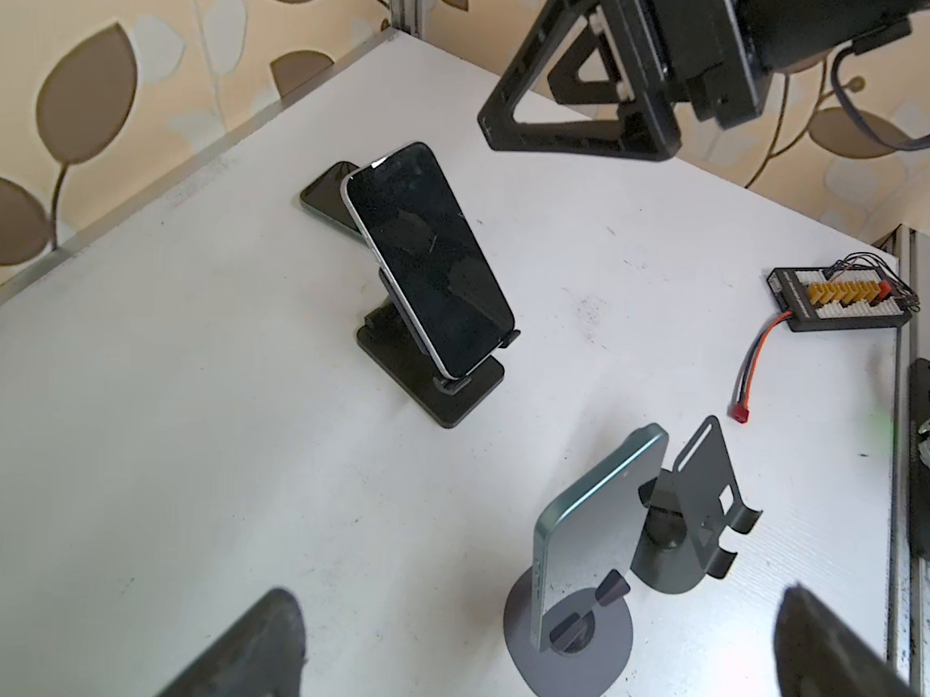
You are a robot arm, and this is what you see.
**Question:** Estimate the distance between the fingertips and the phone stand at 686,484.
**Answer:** 25.5 cm

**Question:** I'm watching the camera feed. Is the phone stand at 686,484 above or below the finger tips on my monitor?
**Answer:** above

